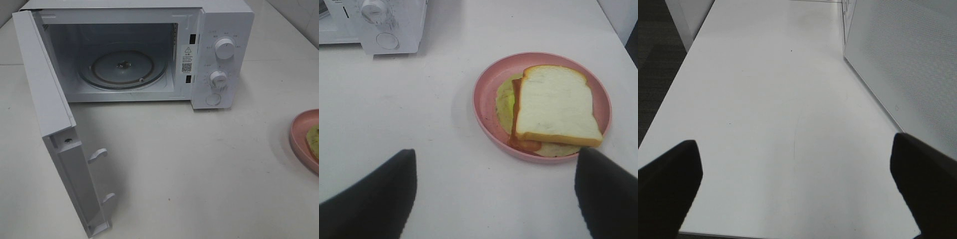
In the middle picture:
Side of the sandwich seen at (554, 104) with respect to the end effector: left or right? right
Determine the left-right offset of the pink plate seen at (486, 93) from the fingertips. 0.4 inches to the left
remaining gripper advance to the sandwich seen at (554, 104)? 9.9 inches
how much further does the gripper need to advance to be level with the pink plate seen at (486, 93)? 12.8 inches
